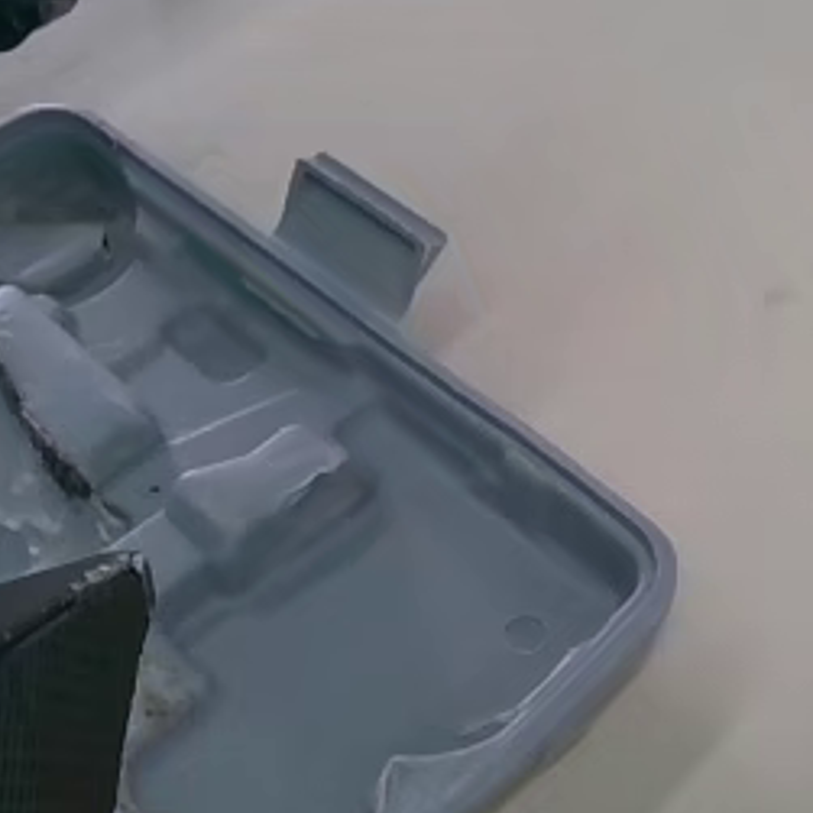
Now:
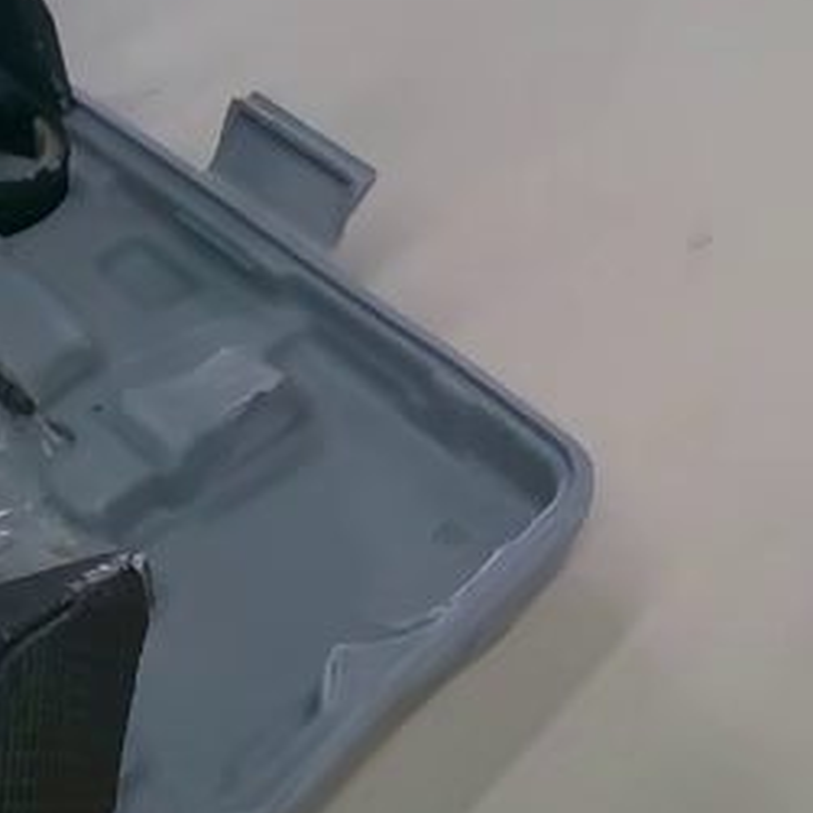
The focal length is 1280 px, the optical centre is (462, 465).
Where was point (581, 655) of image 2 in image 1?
[663, 763]
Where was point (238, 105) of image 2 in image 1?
[303, 166]
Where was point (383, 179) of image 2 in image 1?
[452, 244]
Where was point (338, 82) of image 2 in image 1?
[409, 140]
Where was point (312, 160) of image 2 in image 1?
[379, 223]
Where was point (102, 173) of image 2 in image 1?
[168, 237]
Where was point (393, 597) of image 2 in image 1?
[460, 698]
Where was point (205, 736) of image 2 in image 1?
out of view
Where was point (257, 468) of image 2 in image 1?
[318, 554]
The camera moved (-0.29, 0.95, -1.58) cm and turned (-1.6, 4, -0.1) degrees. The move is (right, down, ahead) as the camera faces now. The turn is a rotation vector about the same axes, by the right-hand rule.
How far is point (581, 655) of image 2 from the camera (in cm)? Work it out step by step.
In image 1: (663, 763)
Lens distortion: small
Corrected for the turn = (663, 763) rotated by (1.6, -4, 0.1) degrees = (571, 723)
Shift in y = 723 - 655 = 68 px
Pixels from centre = 723 - 465 = 258 px
Depth = (focal length × move down - pixels from centre × move ahead) / shift = (1280 × 0.95 - 258 × (-1.58)) / 68 = (1216 - (-407.64)) / 68 = 1623.64 / 68 = 23.9 cm
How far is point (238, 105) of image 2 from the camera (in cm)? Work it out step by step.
In image 1: (303, 166)
Lens distortion: small
Corrected for the turn = (303, 166) rotated by (1.6, -4, 0.1) degrees = (210, 124)
Shift in x = 210 - 238 = -28 px
Pixels from centre = 210 - 462 = -252 px
Depth = (focal length × move right - pixels from centre × move ahead) / shift = (1280 × (-0.29) - (-252) × (-1.58)) / (-28) = (-371.2 - 398.16) / (-28) = -769.36 / (-28) = 27.5 cm
